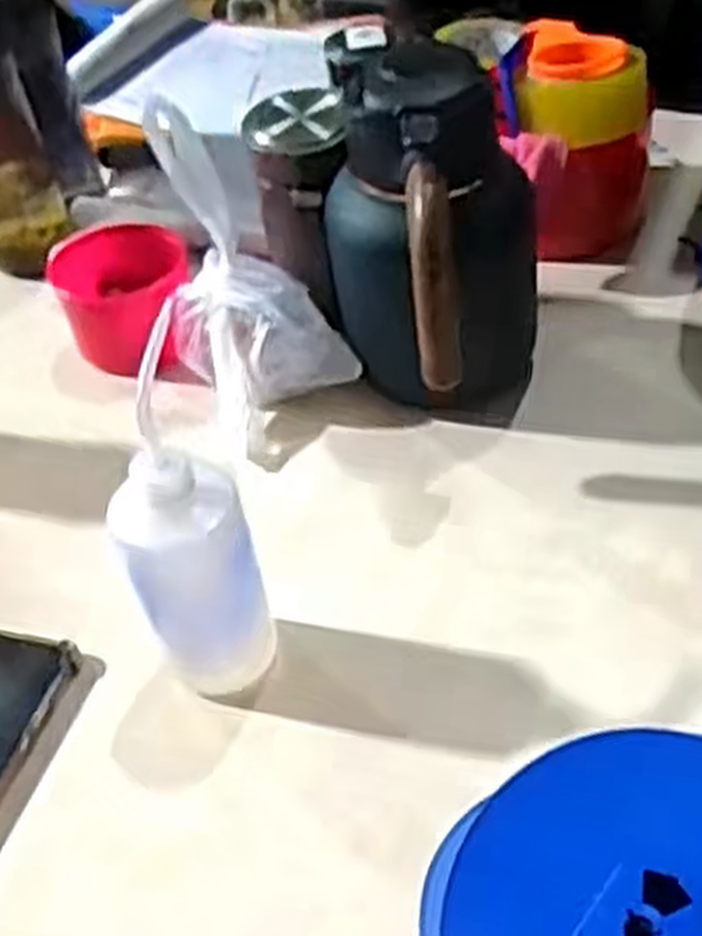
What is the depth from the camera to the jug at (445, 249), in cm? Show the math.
Edges: (432, 38), (432, 410)
True size across the line of sight ~ 25.6 cm
Apparent size = 410 - 38 = 372 px
Focal length ~ 1080 px
Depth = focal length * true size / apparent size = 1080 * 25.6 / 372 = 74.3 cm
